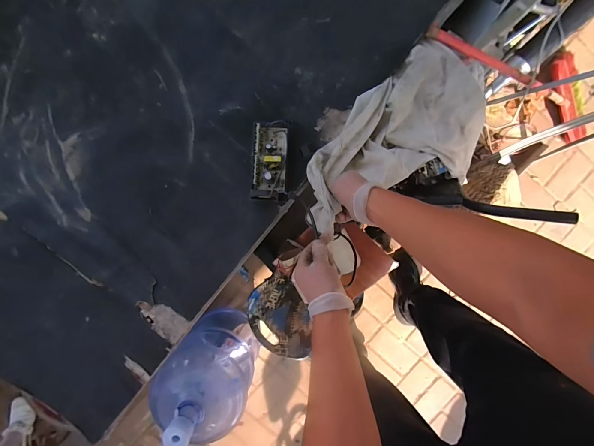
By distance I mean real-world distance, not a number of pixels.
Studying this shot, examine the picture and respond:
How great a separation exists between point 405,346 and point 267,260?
61.2cm

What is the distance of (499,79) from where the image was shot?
3.107 ft

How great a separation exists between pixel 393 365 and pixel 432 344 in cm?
37.4

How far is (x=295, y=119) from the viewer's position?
23.64 inches

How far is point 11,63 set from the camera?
597 millimetres

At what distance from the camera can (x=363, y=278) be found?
0.924 m

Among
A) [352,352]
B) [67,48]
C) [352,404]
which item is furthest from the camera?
[67,48]

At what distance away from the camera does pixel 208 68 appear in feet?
2.010

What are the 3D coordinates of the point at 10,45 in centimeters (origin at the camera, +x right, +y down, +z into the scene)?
(-58.2, -36.0, 59.5)

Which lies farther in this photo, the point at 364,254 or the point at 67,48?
the point at 364,254

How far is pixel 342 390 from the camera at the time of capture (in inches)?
12.94

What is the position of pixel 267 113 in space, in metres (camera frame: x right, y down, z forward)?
(-0.061, -0.226, 0.607)

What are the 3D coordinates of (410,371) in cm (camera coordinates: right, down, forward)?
(42.4, 55.4, 109.5)

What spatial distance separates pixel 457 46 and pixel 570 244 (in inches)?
35.47

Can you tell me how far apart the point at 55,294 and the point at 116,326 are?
0.144 m

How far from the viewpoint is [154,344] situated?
2.005 feet

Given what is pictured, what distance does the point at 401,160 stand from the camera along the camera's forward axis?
0.601 meters

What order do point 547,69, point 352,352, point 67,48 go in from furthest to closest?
point 547,69
point 67,48
point 352,352

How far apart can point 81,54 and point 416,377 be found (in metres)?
1.378

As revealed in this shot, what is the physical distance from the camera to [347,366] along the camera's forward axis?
350 mm

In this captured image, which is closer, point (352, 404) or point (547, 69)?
point (352, 404)

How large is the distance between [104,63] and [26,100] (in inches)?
6.98

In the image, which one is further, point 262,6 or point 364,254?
point 364,254
